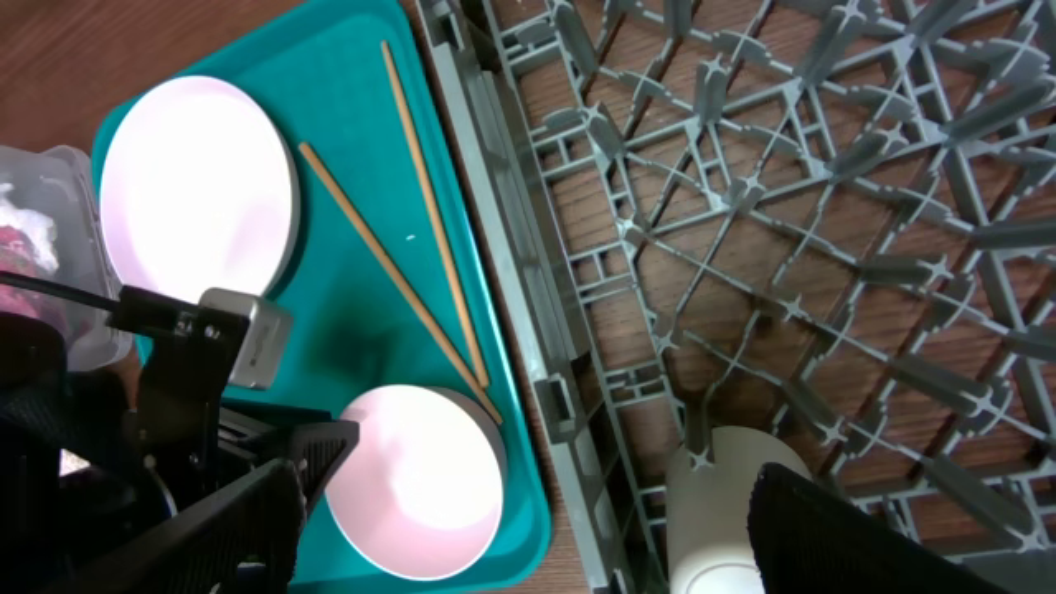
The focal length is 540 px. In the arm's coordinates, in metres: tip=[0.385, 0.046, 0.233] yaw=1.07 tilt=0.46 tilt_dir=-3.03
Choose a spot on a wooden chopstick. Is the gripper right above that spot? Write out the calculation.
Wooden chopstick: pixel (320, 170)
Spot straight below the gripper: (632, 332)
Error right in the picture ≈ -0.216 m
Error up in the picture ≈ 0.104 m
Picture right, in the arm's axes = (cos(yaw), sin(yaw)) = (cos(1.07), sin(1.07)) = (0.480, 0.877)
Picture up, in the arm's axes = (-sin(yaw), cos(yaw)) = (-0.877, 0.480)
Move = error right · picture right + error up · picture up = -0.216 · (0.480, 0.877) + 0.104 · (-0.877, 0.480) = (-0.195, -0.140) m
New position = tip + move = (0.385, 0.046) + (-0.195, -0.140) = (0.190, -0.094) m
Length of the move = √((-0.195)² + (-0.140)²) = 0.240 m
Lined up (within 0.02 m)? 0.240 ≥ 0.02, so no
